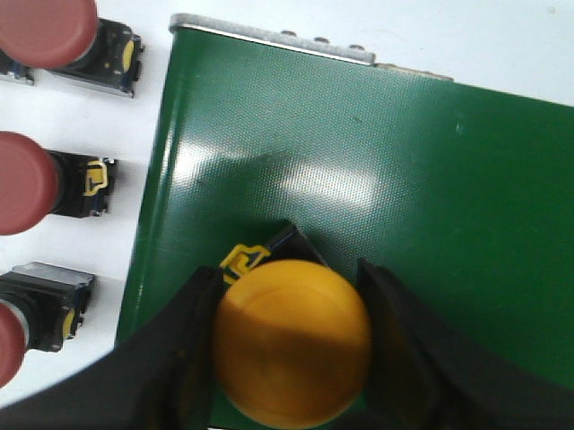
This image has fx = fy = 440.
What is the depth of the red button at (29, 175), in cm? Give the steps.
Real size ≈ 3.2 cm
Opposite edges: (29, 139), (29, 227)
Size in pixels = 227 - 139 = 88 px
Depth = focal length × real size / size in pixels = 440 × 3.2 / 88 = 16.0 cm
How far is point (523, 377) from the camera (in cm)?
6.9
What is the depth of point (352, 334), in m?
0.103
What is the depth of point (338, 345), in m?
0.102
